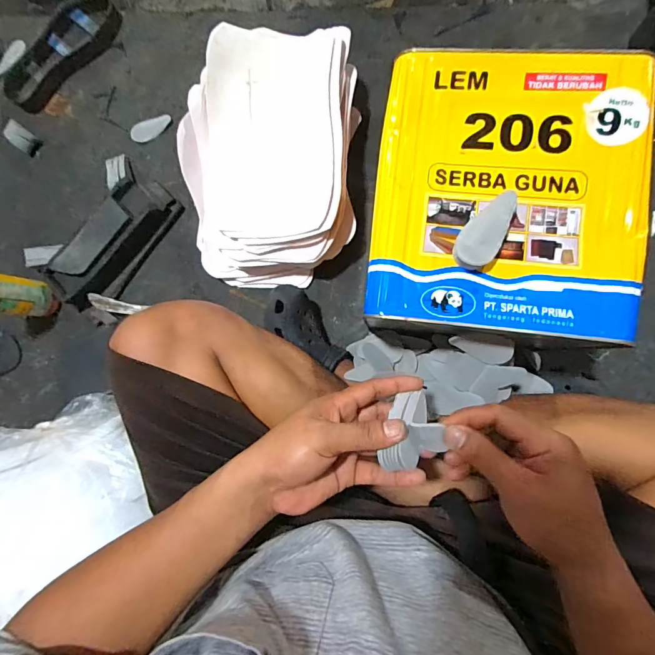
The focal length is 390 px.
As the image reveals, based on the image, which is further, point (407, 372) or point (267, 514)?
point (407, 372)

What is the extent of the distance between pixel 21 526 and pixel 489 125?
66.2 cm

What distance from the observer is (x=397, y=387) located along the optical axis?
35.7cm

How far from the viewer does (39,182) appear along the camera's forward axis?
67.9 centimetres

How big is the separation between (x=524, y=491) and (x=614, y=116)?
0.33 metres

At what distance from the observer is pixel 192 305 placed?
409mm

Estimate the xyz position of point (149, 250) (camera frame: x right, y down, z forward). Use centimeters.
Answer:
(-29.1, -12.6, 63.8)

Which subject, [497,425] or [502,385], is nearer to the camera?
[497,425]

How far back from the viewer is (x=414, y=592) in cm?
29.7

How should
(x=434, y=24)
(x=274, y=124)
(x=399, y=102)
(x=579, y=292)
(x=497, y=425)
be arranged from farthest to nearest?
(x=434, y=24) → (x=274, y=124) → (x=399, y=102) → (x=579, y=292) → (x=497, y=425)

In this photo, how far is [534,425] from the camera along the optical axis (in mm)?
283

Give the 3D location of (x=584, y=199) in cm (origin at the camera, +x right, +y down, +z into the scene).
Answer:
(22.9, -11.4, 34.7)

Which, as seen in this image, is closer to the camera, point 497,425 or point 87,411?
point 497,425

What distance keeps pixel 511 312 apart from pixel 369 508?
26.3 cm

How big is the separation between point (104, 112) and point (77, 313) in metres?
0.35

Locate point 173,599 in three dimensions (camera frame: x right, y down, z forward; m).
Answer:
(-0.119, 0.210, 0.302)

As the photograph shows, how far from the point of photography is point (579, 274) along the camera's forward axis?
34.1cm

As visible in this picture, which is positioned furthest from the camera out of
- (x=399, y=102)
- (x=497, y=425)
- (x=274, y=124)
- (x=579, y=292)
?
(x=274, y=124)

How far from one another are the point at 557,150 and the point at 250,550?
1.532 feet

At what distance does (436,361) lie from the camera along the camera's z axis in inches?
17.82

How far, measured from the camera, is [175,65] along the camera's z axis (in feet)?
2.19

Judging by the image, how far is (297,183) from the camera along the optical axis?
0.56 metres

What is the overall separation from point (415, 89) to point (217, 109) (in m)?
0.29
